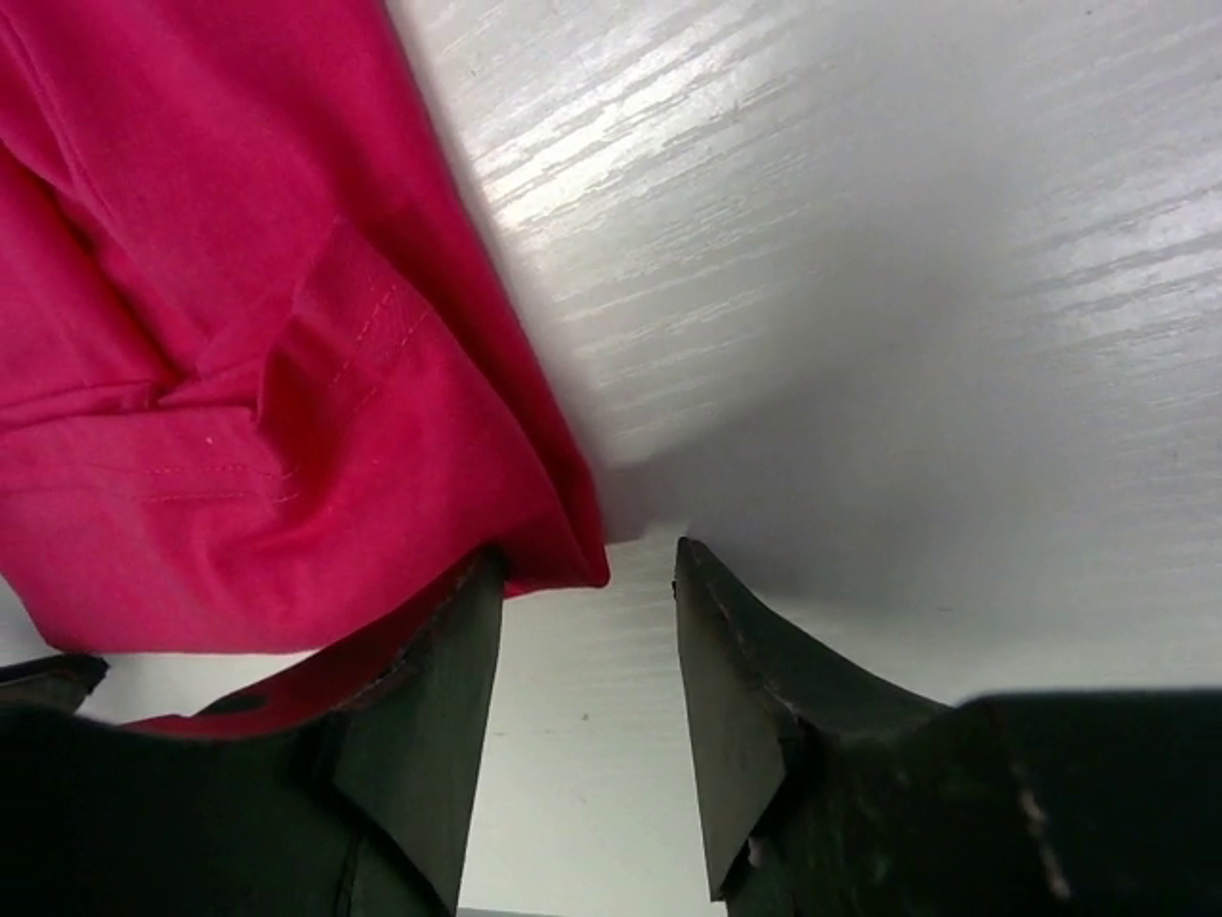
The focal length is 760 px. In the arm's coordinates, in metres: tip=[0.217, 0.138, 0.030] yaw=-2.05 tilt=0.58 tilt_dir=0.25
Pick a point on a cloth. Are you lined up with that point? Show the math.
Cloth: at (277, 405)
Where the gripper would land: (591, 558)
Error right in the picture ≈ -0.062 m
Error up in the picture ≈ 0.029 m
Picture right, in the arm's axes = (cos(yaw), sin(yaw)) = (cos(-2.05), sin(-2.05)) = (-0.461, -0.887)
Picture up, in the arm's axes = (-sin(yaw), cos(yaw)) = (0.887, -0.461)
Move = error right × picture right + error up × picture up = -0.062 × (-0.461, -0.887) + 0.029 × (0.887, -0.461) = (0.054, 0.042) m
Goal = tip + move = (0.217, 0.138) + (0.054, 0.042) = (0.271, 0.180) m
Length of the move = √(0.054² + 0.042²) = 0.068 m
Lined up (within 0.02 m)? 0.068 ≥ 0.02, so no
